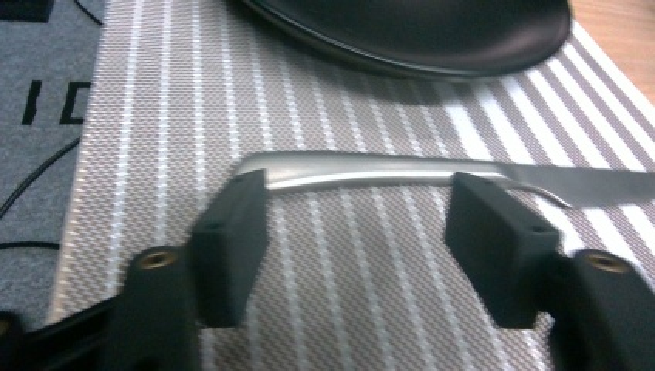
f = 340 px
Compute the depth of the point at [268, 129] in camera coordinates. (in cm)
Roughly 13.6 cm.
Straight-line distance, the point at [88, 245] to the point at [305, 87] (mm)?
Roughly 102 mm.
